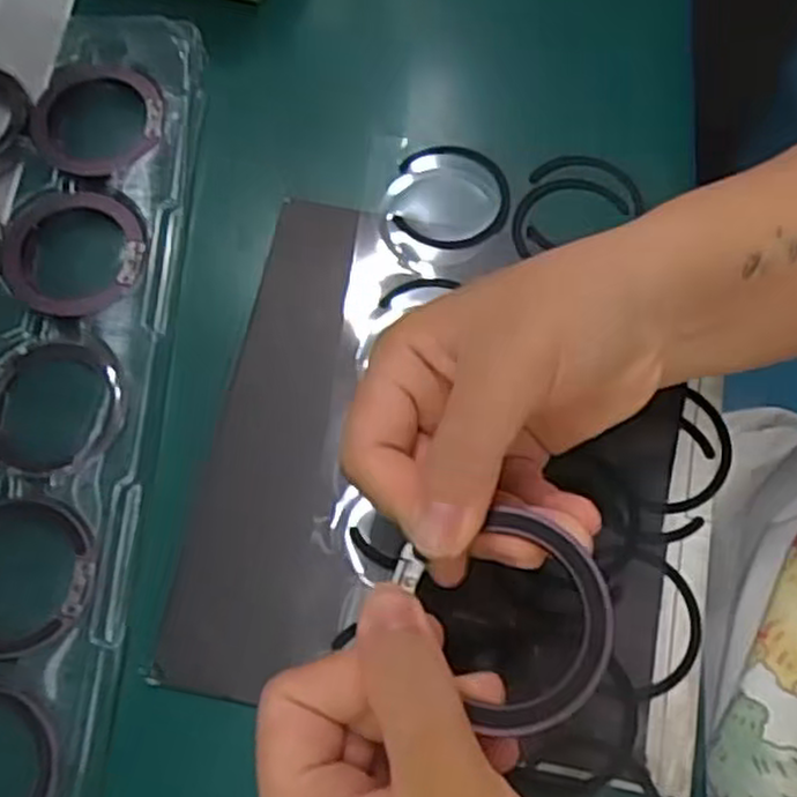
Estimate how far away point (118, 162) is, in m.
0.373
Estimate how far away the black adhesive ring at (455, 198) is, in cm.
37.0
